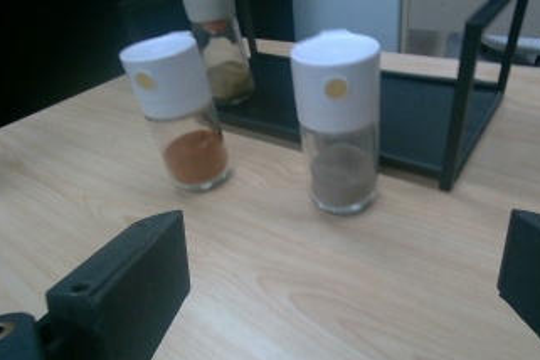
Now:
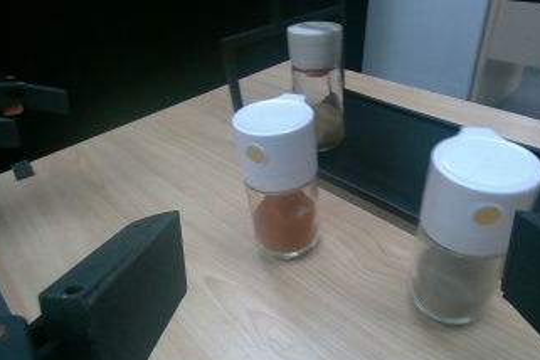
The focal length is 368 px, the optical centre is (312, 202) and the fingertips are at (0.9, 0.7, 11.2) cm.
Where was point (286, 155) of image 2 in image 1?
[173, 79]
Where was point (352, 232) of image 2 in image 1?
[262, 163]
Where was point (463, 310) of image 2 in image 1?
[351, 195]
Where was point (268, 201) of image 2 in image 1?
[176, 140]
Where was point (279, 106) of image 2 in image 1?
[166, 42]
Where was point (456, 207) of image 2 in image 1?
[311, 87]
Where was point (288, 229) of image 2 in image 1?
[193, 157]
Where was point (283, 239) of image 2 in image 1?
[191, 169]
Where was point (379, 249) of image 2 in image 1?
[286, 171]
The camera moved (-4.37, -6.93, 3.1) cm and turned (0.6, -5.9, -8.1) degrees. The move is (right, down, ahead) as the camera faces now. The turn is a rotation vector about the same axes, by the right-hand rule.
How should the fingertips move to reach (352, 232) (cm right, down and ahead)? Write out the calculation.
Same point in image 1: (262, 163)
Lens distortion: small
With the camera's turn undone = (262, 163) rotated by (-0.6, 5.9, 8.1) degrees = (306, 163)
Shift in y = 163 - 232 = -69 px
Pixels from centre = 163 - 202 = -39 px
Depth = (focal length * move down - pixels from centre * move ahead) / shift = (368 * (-6.93) - (-39) * 3.1) / (-69) = (-2550.24 - (-120.9)) / (-69) = -2429.34 / (-69) = 35.2 cm
Right of the camera = (x - centre x) * depth / focal length = (352 - 312) * 35.2 / 368 = 3.8 cm
Down from the camera = (y - centre y) * depth / focal length = (232 - 202) * 35.2 / 368 = 2.9 cm
From the fingertips = (right, down, depth) - fingertips = (3.8, 2.9, 35.2) - (0.9, 0.7, 11.2) = (2.9, 2.2, 24.0) cm
Between the fingers? no
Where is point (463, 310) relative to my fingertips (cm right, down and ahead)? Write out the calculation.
Same point in image 1: (351, 195)
Lens distortion: small
With the camera's turn undone = (351, 195) rotated by (-0.6, 5.9, 8.1) degrees = (390, 207)
Shift in y = 207 - 310 = -103 px
Pixels from centre = 207 - 202 = 5 px
Depth = (focal length * move down - pixels from centre * move ahead) / shift = (368 * (-6.93) - 5 * 3.1) / (-103) = (-2550.24 - 15.5) / (-103) = -2565.74 / (-103) = 24.9 cm
Right of the camera = (x - centre x) * depth / focal length = (463 - 312) * 24.9 / 368 = 10.2 cm
Down from the camera = (y - centre y) * depth / focal length = (310 - 202) * 24.9 / 368 = 7.3 cm
From the fingertips = (right, down, depth) - fingertips = (10.2, 7.3, 24.9) - (0.9, 0.7, 11.2) = (9.3, 6.6, 13.7) cm
Between the fingers? no
